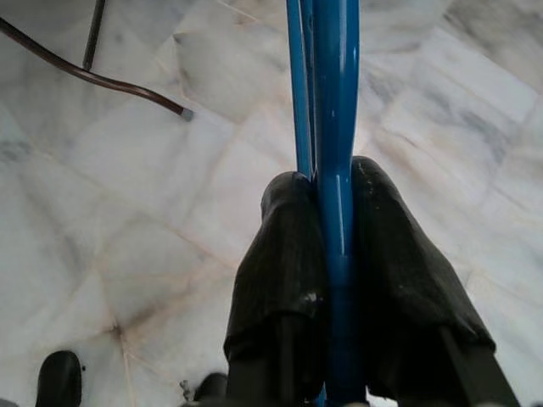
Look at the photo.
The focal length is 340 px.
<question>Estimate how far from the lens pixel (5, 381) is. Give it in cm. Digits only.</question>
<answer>61</answer>
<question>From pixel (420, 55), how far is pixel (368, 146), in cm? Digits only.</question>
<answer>32</answer>
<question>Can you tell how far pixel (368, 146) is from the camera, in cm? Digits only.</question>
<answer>79</answer>
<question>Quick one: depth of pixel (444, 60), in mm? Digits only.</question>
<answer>880</answer>
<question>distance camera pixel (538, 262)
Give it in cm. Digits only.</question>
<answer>68</answer>
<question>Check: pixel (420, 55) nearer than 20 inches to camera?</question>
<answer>no</answer>
